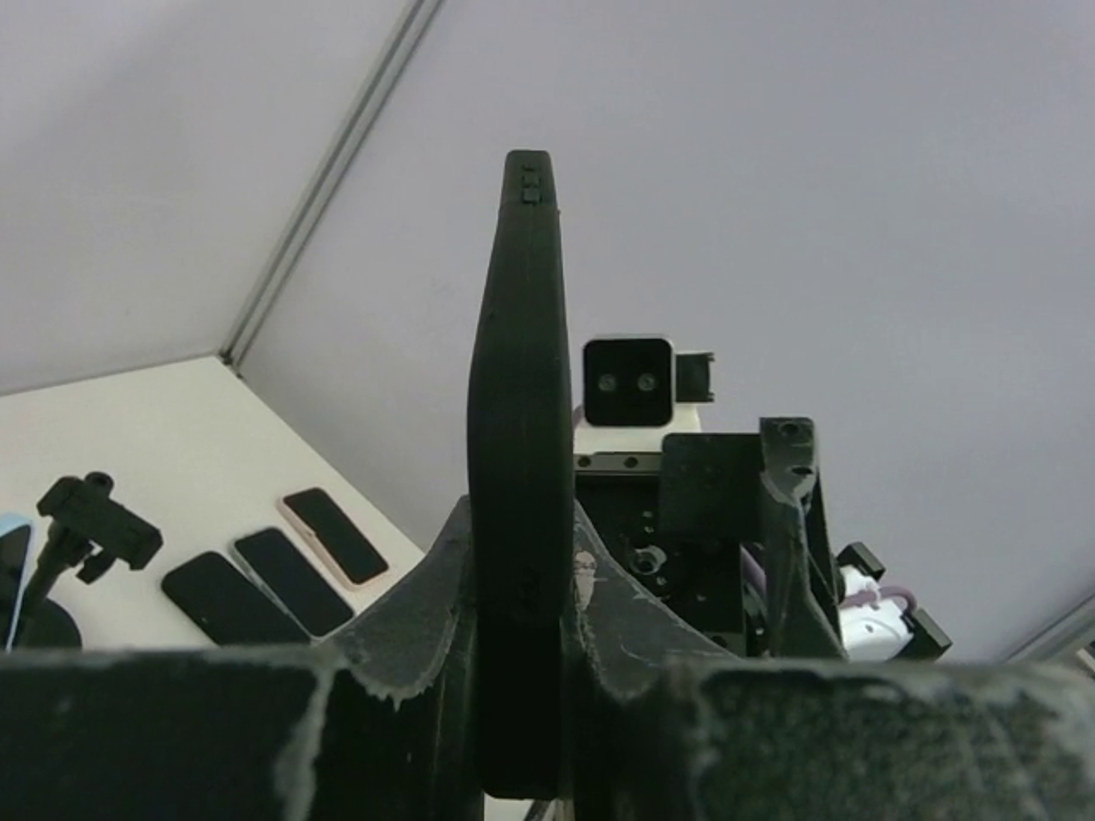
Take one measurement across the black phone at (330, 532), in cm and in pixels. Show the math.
Real size ≈ 14.3 cm
Endpoints: (297, 493), (370, 579)
Size in pixels = √((370 − 297)² + (579 − 493)²) = 113 px
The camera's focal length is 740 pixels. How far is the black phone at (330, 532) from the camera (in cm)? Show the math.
Depth = focal length × real size ÷ size in pixels = 740 × 14.3 ÷ 113 = 93.6 cm
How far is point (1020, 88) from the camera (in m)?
0.712
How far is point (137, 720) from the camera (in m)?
0.033
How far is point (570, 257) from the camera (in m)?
0.902
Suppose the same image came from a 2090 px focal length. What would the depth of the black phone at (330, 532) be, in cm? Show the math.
Depth = focal length × real size ÷ size in pixels = 2090 × 14.3 ÷ 113 = 264.5 cm
